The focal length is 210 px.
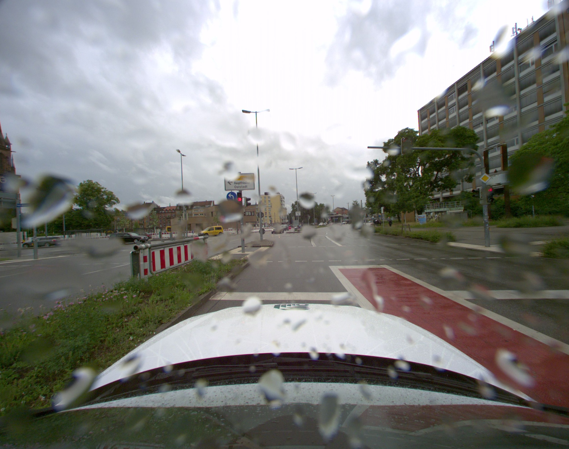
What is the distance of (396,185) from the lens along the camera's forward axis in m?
20.3

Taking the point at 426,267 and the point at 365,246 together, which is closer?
the point at 426,267

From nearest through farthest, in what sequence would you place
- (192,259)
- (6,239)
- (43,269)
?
(192,259) → (43,269) → (6,239)

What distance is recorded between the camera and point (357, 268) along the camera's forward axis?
717 cm

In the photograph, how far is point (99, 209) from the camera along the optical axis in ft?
242

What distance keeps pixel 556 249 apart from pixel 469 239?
7473 mm

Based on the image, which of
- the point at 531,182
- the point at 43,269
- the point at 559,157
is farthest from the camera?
the point at 531,182

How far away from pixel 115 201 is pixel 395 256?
97161mm

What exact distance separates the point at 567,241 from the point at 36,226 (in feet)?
86.0

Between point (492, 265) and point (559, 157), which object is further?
point (559, 157)

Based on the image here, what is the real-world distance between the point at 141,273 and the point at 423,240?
56.8 feet

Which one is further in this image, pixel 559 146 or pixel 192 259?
pixel 559 146

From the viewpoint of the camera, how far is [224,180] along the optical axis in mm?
12099

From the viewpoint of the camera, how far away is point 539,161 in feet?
37.4

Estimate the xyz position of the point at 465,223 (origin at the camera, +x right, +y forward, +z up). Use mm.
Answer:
(23134, 27863, 33)

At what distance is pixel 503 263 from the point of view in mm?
7167

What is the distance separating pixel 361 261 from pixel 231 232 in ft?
140

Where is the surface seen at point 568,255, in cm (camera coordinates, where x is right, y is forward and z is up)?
(978, 744, -110)

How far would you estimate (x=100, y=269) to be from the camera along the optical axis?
27.0 feet

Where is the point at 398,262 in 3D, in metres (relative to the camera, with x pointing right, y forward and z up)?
(4.16, 8.08, -1.46)

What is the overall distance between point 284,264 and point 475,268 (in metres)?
6.23

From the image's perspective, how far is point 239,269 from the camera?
6.88m

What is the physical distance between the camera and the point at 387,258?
9.05m
